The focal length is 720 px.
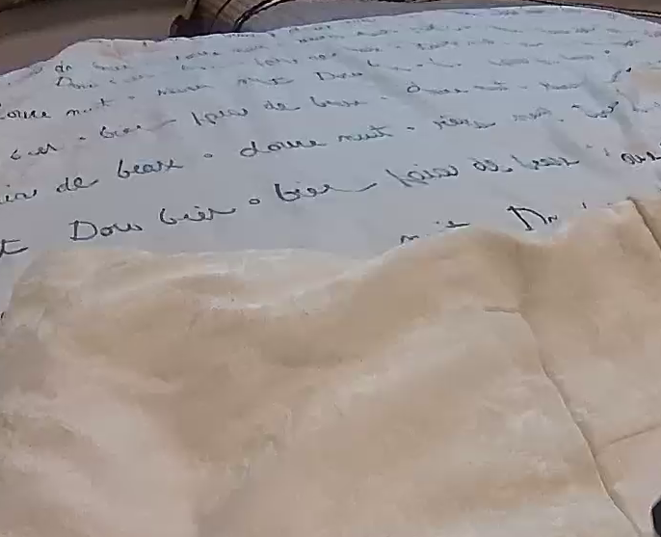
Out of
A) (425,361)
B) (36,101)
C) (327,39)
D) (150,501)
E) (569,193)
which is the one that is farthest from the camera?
(327,39)

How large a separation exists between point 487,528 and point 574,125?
0.360 metres

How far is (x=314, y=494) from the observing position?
161 mm

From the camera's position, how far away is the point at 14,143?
1.409ft

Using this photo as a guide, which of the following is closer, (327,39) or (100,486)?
(100,486)

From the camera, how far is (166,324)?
0.185 metres

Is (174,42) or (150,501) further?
(174,42)

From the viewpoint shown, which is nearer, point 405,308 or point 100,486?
point 100,486

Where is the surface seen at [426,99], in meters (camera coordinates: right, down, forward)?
(0.064, -0.116, 0.480)

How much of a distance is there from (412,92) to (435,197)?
0.557ft

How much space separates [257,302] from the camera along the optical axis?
19.2 centimetres

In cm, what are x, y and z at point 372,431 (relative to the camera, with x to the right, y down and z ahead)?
(1.0, 3.9, 17.0)

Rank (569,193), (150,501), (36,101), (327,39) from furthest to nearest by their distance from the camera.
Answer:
(327,39) > (36,101) > (569,193) > (150,501)

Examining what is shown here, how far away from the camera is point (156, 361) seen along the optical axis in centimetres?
17.9

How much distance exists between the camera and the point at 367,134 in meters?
0.420

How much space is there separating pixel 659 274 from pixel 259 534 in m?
0.158

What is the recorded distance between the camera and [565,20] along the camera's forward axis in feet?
2.489

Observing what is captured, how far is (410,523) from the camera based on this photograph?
0.156m

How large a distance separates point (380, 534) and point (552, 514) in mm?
42

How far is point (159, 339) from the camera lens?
0.183 meters

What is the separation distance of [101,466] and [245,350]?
4.7 centimetres

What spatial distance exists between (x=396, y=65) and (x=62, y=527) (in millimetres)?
481

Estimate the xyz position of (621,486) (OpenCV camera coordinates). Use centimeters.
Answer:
(7.6, 5.4, 16.9)
